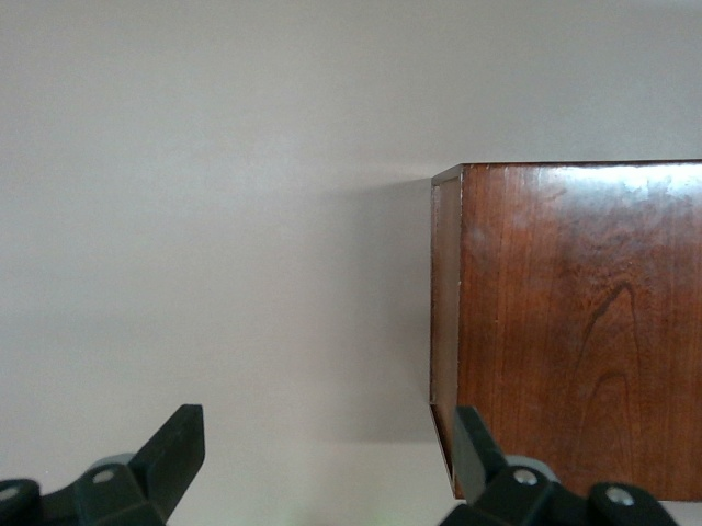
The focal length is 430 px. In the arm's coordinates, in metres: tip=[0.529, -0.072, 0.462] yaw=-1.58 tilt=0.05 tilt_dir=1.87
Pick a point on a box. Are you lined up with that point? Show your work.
Box: pixel (570, 329)
Where the gripper would land: (364, 276)
Offset right in the image ≈ 0.206 m
Offset up in the image ≈ -0.028 m
Image right, in the arm's axes = (cos(yaw), sin(yaw)) = (cos(-1.58), sin(-1.58)) = (-0.009, -1.000)
Image up, in the arm's axes = (-sin(yaw), cos(yaw)) = (1.000, -0.009)
Move = offset right * image right + offset up * image up = 0.206 * (-0.009, -1.000) + (-0.028) * (1.000, -0.009) = (-0.030, -0.206) m
Target = tip + move = (0.529, -0.072) + (-0.030, -0.206) = (0.499, -0.278) m
Distance to move = sqrt((-0.030)^2 + (-0.206)^2) = 0.208 m
Lined up (within 0.02 m)? 0.208 >= 0.02, so no
